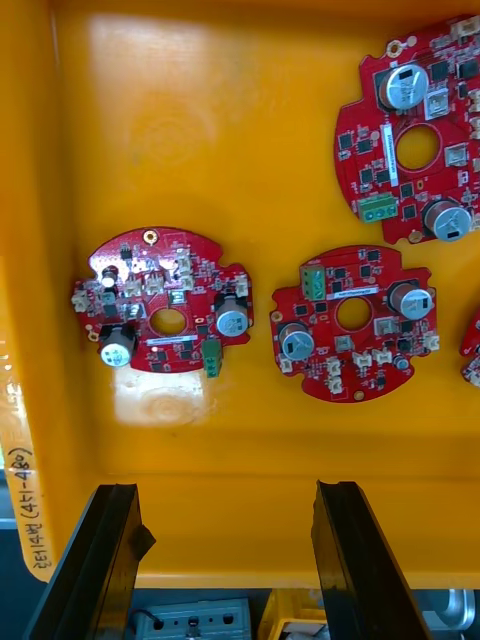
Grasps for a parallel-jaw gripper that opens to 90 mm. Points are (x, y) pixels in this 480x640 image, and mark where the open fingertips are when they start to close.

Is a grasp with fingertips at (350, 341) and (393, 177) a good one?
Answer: No

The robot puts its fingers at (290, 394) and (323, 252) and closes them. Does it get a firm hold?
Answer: Yes

